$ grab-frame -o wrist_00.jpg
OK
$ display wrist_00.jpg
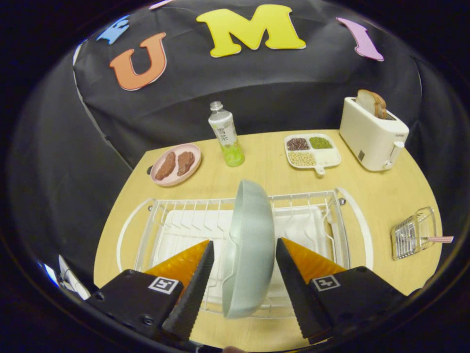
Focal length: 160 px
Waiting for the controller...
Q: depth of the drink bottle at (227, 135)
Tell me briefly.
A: Looks like 0.403 meters.
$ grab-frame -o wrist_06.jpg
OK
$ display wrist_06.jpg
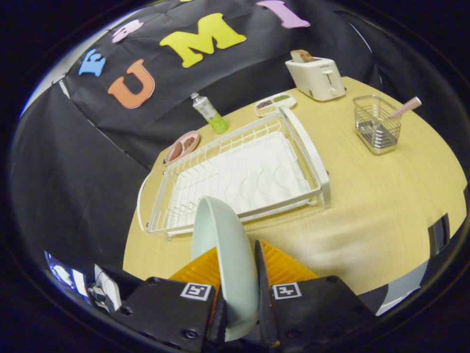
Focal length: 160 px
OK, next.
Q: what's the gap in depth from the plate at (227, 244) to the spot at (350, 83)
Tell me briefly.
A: About 0.330 meters further away.
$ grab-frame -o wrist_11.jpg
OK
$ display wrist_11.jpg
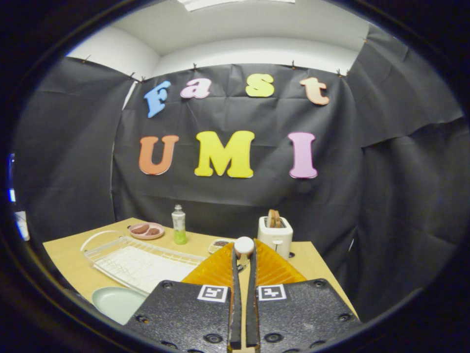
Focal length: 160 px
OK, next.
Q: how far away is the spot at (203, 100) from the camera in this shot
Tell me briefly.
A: Estimated at 0.937 meters.
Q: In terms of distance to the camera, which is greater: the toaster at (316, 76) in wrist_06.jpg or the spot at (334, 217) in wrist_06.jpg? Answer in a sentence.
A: The toaster at (316, 76) in wrist_06.jpg is the farther one.
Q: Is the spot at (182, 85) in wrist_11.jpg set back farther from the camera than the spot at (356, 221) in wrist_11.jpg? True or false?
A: true
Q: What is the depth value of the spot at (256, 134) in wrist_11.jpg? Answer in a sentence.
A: I'd say 0.895 meters.
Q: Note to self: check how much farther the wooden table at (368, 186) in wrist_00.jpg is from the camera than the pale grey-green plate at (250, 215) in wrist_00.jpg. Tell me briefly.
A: 0.194 meters more distance.
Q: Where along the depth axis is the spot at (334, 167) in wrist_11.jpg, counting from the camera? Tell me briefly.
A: Looks like 0.806 meters.
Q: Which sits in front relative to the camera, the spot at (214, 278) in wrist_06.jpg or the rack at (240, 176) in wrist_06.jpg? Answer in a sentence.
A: It looks like the spot at (214, 278) in wrist_06.jpg is nearer.
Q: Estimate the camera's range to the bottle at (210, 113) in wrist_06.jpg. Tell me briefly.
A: 0.541 meters.
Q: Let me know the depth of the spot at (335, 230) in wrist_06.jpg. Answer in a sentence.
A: The depth is 0.182 meters.
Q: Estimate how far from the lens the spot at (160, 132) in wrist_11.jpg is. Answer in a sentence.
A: The camera is 0.961 meters from the spot at (160, 132) in wrist_11.jpg.
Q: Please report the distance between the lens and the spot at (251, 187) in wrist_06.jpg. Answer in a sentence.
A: It's roughly 0.331 meters from the lens.
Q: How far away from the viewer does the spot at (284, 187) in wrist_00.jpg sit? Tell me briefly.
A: 0.388 meters.
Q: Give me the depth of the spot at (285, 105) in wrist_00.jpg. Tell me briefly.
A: Maybe 0.533 meters.
